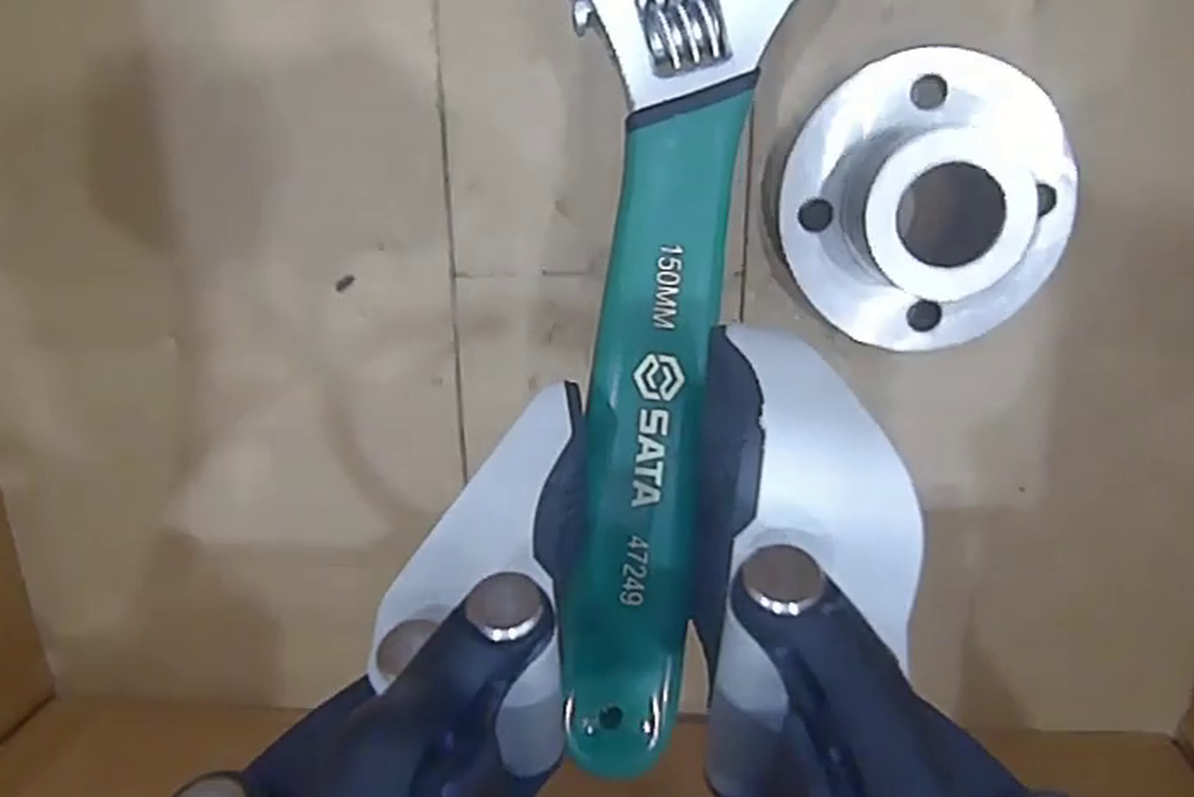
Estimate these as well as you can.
1. Is it true that the round metal flange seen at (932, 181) is anywhere but the right half of the image?
no
2. If you pull the round metal flange toward the centre of the photo, on which side of it are you, right or left?
left
